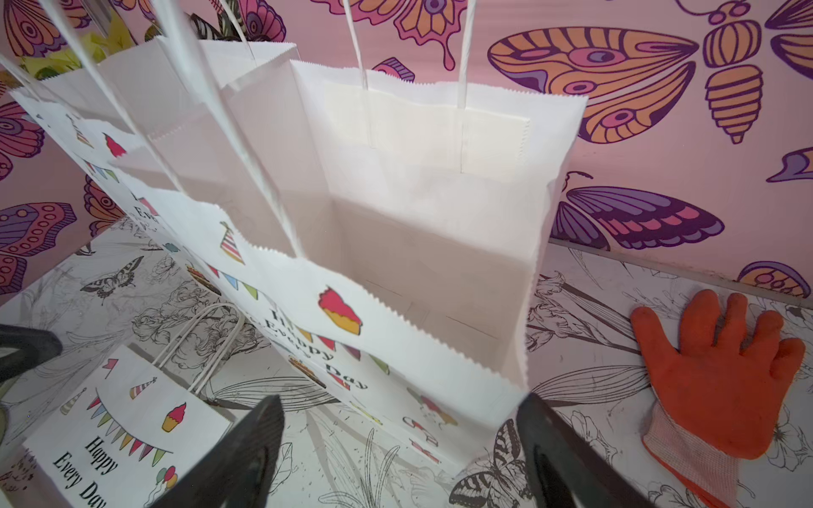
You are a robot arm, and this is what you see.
- If I push the glove at pixel (721, 385) from its left side, will it move toward the centre or away from the centre of the photo?
- away from the centre
- For the shortest reach from an image edge to the glove at pixel (721, 385), should the arm enter from the right or left edge?
- right
